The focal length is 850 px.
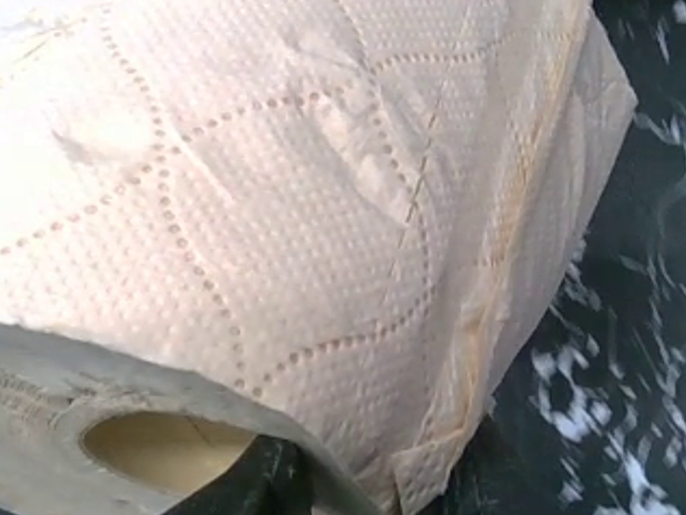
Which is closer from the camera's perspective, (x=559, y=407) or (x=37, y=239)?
(x=37, y=239)

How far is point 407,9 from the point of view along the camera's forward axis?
109 mm

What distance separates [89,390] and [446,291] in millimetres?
44

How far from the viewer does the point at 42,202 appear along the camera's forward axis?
9.2 cm

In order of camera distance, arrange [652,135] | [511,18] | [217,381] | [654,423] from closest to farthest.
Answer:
1. [217,381]
2. [511,18]
3. [654,423]
4. [652,135]

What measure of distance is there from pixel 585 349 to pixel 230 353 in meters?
0.32

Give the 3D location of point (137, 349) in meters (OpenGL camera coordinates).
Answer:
(-0.020, -0.009, -0.085)

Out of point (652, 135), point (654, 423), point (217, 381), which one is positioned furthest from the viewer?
point (652, 135)

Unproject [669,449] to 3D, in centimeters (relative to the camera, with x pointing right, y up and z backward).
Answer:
(14.1, -8.3, -35.2)

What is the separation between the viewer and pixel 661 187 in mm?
379

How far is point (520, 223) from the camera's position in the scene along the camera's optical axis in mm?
110

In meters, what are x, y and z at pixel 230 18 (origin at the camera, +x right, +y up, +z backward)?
(-0.013, 0.028, -0.103)

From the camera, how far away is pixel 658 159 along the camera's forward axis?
1.253 feet

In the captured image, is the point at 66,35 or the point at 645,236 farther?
the point at 645,236

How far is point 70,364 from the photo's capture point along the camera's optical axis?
9.5 centimetres

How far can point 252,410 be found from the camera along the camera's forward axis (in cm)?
9.1

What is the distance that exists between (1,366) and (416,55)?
6.3 cm

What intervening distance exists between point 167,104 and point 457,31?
39mm

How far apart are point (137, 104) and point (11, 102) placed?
0.047 feet

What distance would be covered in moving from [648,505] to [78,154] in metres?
0.32

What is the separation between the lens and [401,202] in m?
0.10

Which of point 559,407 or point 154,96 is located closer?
point 154,96

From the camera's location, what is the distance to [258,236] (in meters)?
0.09
